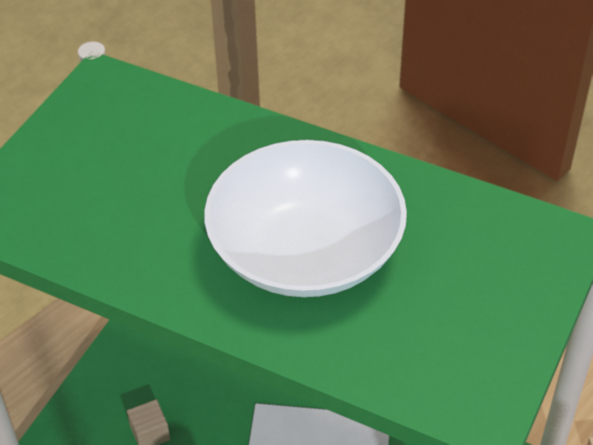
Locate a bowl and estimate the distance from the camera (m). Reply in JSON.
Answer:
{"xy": [305, 217], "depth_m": 0.735}

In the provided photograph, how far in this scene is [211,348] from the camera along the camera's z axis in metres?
0.677

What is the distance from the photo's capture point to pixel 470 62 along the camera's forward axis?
85.37 inches

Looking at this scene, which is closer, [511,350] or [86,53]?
[511,350]

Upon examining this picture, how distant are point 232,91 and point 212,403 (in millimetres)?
969

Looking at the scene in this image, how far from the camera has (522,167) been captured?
2215mm

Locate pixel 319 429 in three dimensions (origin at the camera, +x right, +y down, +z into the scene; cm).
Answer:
(1.9, 16.6, 94.8)

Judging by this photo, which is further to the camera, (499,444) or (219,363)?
(219,363)

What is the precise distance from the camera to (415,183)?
29.87 inches

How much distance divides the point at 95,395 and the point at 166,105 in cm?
28.8

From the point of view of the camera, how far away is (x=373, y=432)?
37.26 inches

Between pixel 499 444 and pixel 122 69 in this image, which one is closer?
pixel 499 444

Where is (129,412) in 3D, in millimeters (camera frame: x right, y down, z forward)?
(-132, 150, 935)

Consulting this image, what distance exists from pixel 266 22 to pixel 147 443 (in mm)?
1681

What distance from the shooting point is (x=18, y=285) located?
2042 mm

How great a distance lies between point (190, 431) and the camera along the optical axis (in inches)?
37.49

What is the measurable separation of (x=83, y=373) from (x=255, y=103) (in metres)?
0.960

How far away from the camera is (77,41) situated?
2.473m
